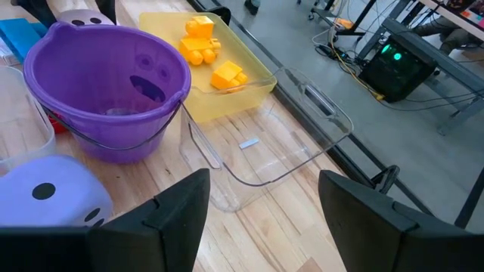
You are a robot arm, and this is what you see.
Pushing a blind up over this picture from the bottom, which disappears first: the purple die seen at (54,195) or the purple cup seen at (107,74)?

the purple die

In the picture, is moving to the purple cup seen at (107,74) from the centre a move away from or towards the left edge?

towards

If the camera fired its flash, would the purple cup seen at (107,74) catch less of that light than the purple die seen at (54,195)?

yes

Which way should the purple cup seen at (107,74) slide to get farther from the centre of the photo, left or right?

left

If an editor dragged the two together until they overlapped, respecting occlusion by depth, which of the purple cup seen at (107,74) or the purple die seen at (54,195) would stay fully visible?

the purple die

